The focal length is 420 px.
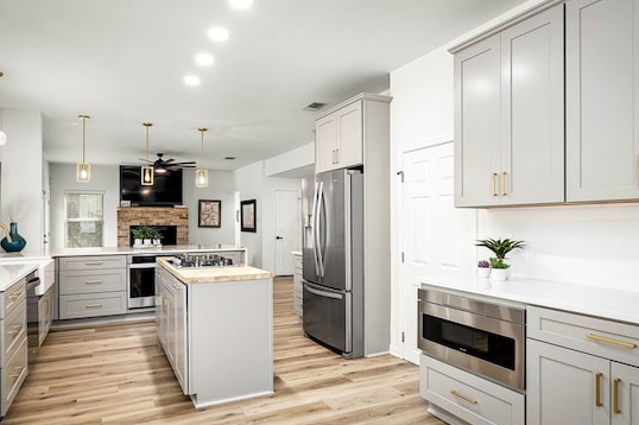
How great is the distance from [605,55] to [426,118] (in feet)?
5.13

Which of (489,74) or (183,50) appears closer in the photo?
(489,74)

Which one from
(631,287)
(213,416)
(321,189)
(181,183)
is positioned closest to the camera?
(631,287)

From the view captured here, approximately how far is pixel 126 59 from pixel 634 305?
3855 mm

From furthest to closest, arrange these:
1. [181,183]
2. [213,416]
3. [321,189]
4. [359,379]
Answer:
1. [181,183]
2. [321,189]
3. [359,379]
4. [213,416]

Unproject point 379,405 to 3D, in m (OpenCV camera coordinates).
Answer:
(0.41, 1.33, 2.87)

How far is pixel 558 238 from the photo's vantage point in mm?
2613

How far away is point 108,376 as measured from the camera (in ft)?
10.9

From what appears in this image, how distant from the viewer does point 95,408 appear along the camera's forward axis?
2.73 m

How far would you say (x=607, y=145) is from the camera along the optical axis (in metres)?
2.12

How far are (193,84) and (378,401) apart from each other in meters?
3.39

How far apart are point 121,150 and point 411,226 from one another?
6203mm

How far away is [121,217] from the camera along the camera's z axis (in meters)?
9.27

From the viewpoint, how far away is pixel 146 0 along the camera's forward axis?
260cm

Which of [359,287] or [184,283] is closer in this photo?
[184,283]

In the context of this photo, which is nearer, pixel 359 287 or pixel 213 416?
pixel 213 416

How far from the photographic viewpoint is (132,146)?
24.4 feet

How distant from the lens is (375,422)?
8.63 ft

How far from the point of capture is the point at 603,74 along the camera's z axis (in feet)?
7.00

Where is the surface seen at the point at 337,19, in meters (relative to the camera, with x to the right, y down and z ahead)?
(0.12, -1.35, 2.95)

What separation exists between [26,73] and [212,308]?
9.50 feet

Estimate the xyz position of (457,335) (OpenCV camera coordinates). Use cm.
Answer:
(81, 73, 250)

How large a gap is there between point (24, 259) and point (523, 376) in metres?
4.35
